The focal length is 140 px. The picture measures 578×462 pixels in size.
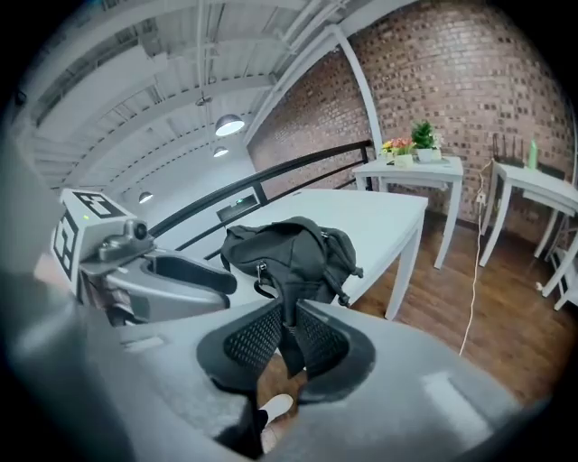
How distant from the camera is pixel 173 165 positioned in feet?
12.678

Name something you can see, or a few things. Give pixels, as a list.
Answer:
- bag (289, 248)

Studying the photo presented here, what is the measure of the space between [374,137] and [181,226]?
6032mm

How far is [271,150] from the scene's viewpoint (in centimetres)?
366.3

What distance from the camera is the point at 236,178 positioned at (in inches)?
204.79

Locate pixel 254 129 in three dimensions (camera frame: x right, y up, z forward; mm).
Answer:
(-1151, 3290, 3699)

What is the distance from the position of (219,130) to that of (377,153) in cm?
228.3

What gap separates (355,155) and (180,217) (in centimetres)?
221.0

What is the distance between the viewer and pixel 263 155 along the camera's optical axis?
170.54 inches

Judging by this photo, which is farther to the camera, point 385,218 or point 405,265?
point 405,265

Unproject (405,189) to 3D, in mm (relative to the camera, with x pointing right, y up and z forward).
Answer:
(1409, 516, 1344)

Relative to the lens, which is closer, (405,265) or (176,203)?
(405,265)

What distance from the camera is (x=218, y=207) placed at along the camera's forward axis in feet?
16.570

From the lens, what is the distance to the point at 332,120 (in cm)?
167.6

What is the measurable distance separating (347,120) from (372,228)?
2028 mm

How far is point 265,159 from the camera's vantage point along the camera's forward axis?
435.6cm

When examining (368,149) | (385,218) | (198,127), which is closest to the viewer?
(385,218)

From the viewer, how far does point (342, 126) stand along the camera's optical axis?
1.619m
